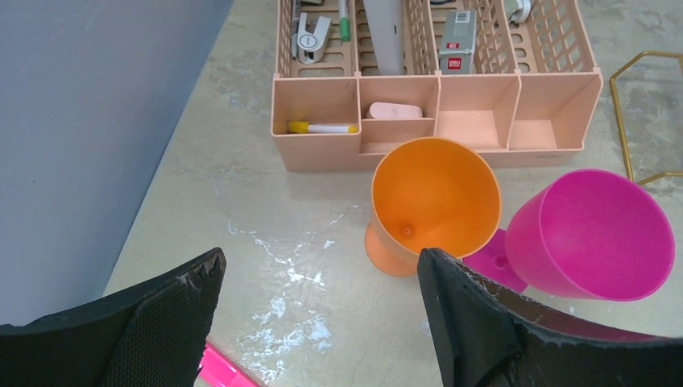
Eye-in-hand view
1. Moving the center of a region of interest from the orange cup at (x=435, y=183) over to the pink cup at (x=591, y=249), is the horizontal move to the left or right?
right
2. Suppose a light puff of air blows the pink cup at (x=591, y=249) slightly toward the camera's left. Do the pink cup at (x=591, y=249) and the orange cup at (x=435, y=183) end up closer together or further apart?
closer together
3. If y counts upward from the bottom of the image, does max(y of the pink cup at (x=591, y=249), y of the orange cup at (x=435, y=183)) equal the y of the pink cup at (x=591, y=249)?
no
